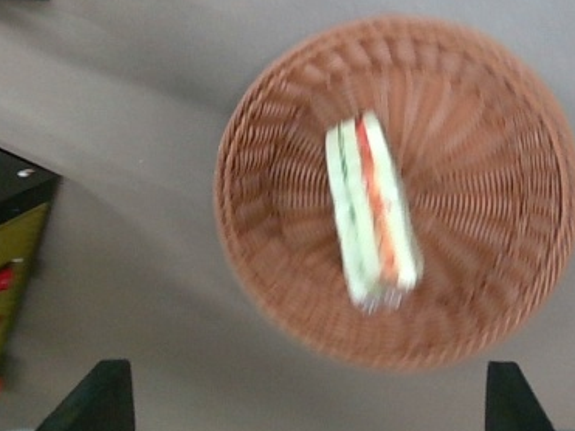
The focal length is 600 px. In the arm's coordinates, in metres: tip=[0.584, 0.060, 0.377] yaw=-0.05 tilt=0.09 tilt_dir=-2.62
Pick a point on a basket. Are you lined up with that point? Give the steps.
Basket: at (495, 169)
Going straight down, the gripper lands at: (371, 159)
Gap right in the image ≈ 0.102 m
Gap up in the image ≈ -0.018 m
Image right, in the arm's axes = (cos(yaw), sin(yaw)) = (cos(-0.05), sin(-0.05)) = (0.999, -0.050)
Image up, in the arm's axes = (-sin(yaw), cos(yaw)) = (0.050, 0.999)
Move = gap right · image right + gap up · image up = 0.102 · (0.999, -0.050) + (-0.018) · (0.050, 0.999) = (0.101, -0.023) m
Target = tip + move = (0.584, 0.060) + (0.101, -0.023) = (0.685, 0.037) m
Length of the move = √(0.101² + (-0.023)²) = 0.104 m
Lined up (within 0.02 m)? 0.104 ≥ 0.02, so no
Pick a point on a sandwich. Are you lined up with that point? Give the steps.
Sandwich: at (371, 206)
Going straight down, the gripper lands at: (371, 159)
Gap right in the image ≈ 0.001 m
Gap up in the image ≈ -0.032 m
Image right, in the arm's axes = (cos(yaw), sin(yaw)) = (cos(-0.05), sin(-0.05)) = (0.999, -0.050)
Image up, in the arm's axes = (-sin(yaw), cos(yaw)) = (0.050, 0.999)
Move = gap right · image right + gap up · image up = 0.001 · (0.999, -0.050) + (-0.032) · (0.050, 0.999) = (-0.001, -0.032) m
Target = tip + move = (0.584, 0.060) + (-0.001, -0.032) = (0.583, 0.028) m
Length of the move = √((-0.001)² + (-0.032)²) = 0.032 m
Lined up (within 0.02 m)? 0.032 ≥ 0.02, so no
